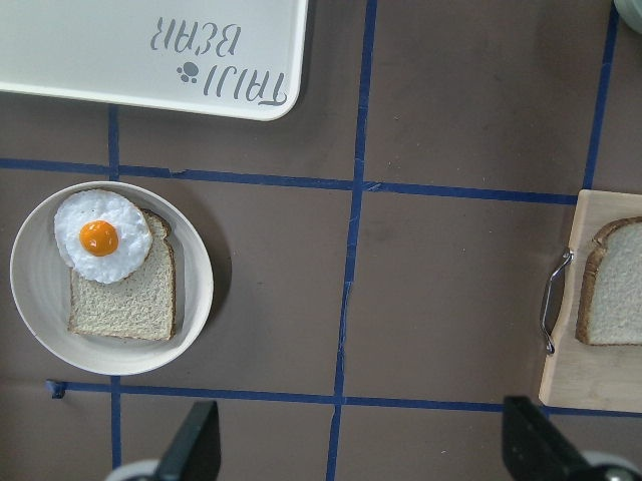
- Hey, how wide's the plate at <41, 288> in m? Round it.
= 0.20
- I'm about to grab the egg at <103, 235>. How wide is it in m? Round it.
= 0.09
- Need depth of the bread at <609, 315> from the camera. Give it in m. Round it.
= 0.48
